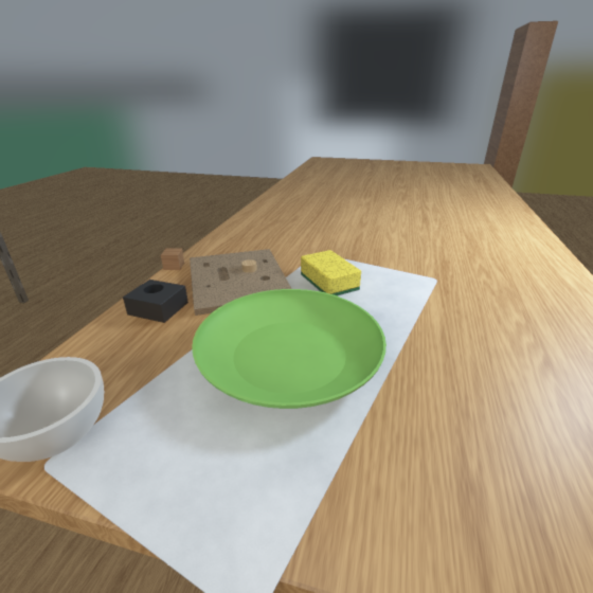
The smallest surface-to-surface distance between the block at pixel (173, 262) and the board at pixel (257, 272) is 1.1 centimetres.
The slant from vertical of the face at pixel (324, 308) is 58 deg.
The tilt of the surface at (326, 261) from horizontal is 0 deg.
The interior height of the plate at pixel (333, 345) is 2.8 centimetres.
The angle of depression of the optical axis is 30 deg.
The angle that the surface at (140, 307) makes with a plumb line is 0 deg.
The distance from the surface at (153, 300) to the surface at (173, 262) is 15.8 centimetres.
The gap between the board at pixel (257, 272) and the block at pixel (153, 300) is 0.8 centimetres.
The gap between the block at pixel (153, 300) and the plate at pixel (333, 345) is 7.8 centimetres.
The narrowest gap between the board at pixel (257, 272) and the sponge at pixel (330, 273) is 3.2 centimetres.
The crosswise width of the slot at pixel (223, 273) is 1.6 centimetres.
